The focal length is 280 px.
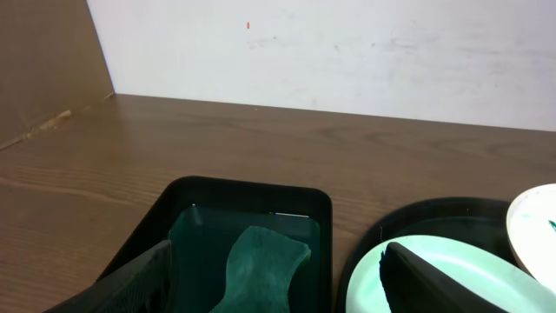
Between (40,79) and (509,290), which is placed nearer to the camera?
(509,290)

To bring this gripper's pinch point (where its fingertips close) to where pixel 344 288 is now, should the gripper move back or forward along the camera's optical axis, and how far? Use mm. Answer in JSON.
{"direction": "forward", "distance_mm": 147}

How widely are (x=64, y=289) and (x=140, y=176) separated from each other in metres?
0.178

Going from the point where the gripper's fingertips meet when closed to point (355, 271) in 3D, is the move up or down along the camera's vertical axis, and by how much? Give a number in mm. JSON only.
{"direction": "down", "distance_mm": 68}

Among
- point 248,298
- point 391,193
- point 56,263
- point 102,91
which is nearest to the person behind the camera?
point 248,298

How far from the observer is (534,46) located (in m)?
0.480

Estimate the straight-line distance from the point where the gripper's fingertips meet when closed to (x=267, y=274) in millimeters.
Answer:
162

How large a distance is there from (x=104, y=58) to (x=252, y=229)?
0.610 meters

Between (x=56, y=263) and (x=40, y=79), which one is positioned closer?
(x=56, y=263)

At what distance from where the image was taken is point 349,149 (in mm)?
478

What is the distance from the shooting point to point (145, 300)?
77mm

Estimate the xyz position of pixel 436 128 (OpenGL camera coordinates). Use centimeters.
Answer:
(30.6, 5.6, -55.0)

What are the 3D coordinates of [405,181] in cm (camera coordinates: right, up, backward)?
(18.0, -3.5, -40.6)

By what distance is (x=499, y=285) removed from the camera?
0.256 metres

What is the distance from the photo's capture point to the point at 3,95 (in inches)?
18.12

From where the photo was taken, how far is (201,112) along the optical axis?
600mm

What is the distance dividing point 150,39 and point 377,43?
471 millimetres

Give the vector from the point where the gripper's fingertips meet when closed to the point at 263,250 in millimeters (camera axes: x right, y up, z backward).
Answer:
(-14, -53, -164)

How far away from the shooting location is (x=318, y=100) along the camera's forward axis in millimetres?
604

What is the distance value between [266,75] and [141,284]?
0.564 meters

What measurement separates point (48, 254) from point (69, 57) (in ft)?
1.467

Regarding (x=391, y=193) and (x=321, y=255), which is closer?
(x=321, y=255)

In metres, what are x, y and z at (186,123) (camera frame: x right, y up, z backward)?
(-0.186, 0.067, -0.558)

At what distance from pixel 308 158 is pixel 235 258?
0.768 ft

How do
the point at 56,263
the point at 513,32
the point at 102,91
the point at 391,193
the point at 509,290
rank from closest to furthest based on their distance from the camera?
the point at 509,290 < the point at 56,263 < the point at 391,193 < the point at 513,32 < the point at 102,91

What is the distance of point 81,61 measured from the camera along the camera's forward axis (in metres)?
0.592

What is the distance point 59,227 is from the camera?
32.4 cm
